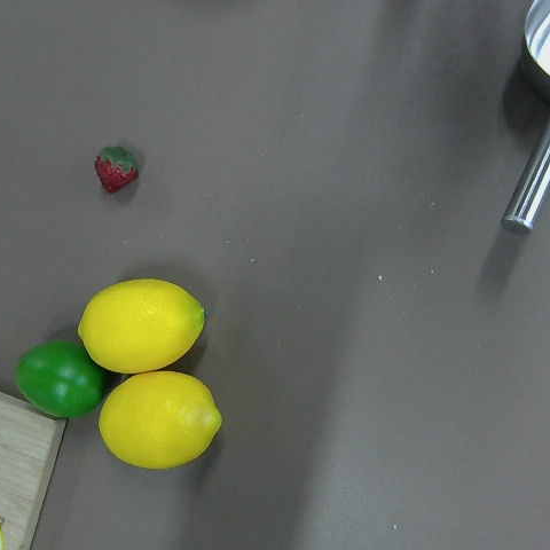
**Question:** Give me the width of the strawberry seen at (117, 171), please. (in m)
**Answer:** 0.031 meters

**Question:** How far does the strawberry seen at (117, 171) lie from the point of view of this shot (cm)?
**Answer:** 40.7 centimeters

